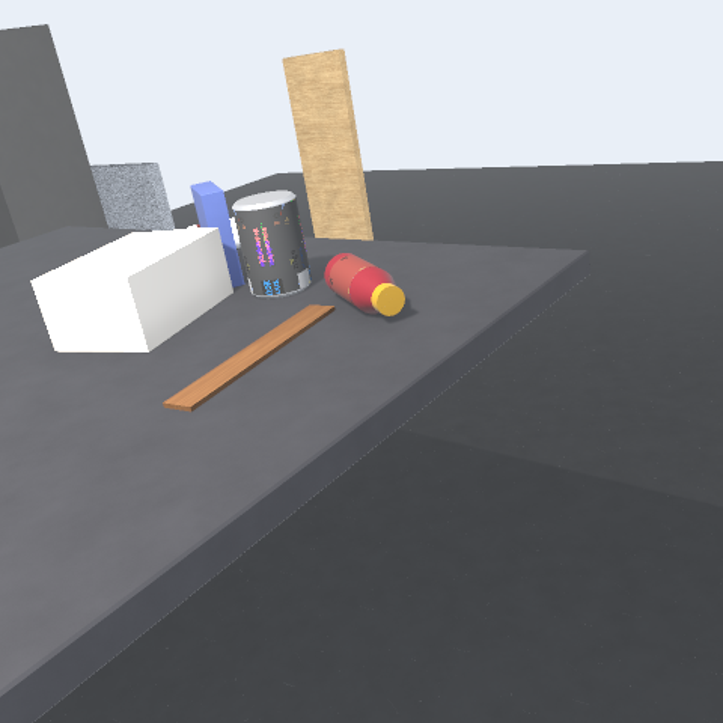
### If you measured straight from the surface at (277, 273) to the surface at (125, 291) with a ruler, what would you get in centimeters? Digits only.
18.0

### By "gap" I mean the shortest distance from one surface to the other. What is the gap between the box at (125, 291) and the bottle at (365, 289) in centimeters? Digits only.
14.0

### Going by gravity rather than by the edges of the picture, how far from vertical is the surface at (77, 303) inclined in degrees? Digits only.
0

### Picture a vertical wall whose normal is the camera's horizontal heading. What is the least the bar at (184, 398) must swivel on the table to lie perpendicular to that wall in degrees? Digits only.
34

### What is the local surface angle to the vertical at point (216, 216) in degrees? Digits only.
1

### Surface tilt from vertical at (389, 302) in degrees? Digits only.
0

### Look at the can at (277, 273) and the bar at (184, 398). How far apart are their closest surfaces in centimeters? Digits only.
6.0

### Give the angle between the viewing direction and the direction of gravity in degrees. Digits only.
66

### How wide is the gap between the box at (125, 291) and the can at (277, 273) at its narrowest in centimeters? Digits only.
2.6

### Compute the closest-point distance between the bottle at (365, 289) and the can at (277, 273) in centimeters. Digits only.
5.0

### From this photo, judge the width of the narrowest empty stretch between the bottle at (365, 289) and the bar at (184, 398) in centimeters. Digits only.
1.3

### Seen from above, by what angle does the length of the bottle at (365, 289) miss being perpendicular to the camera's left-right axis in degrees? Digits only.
19

